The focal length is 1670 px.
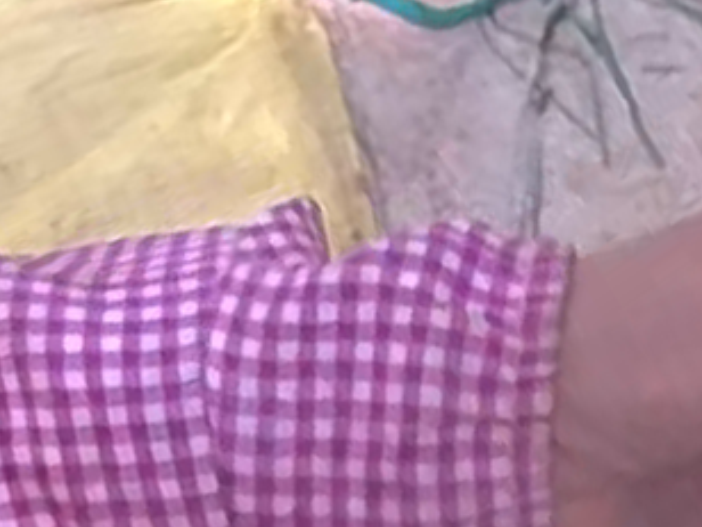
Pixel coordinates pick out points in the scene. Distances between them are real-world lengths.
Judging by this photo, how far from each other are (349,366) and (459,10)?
0.839m

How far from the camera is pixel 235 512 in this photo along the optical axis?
0.903ft

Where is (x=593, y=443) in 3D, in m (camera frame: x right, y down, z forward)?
(0.040, 0.029, 0.271)

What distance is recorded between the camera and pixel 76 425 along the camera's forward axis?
28.3 centimetres

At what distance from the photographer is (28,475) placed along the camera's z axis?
11.30 inches

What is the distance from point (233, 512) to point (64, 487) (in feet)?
0.099

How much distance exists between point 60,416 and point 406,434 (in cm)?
6.1

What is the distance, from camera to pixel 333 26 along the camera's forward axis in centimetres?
109.0

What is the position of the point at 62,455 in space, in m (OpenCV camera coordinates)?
(-0.048, 0.032, 0.284)

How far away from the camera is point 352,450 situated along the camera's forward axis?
0.269 meters

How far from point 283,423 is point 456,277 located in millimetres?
37

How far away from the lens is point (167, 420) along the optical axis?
280 mm

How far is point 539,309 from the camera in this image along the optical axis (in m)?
0.269

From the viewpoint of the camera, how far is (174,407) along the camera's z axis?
0.281m

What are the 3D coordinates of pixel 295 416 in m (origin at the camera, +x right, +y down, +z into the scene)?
(-0.009, 0.025, 0.272)

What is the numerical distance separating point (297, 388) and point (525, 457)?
0.126 feet

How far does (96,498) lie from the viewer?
283 millimetres
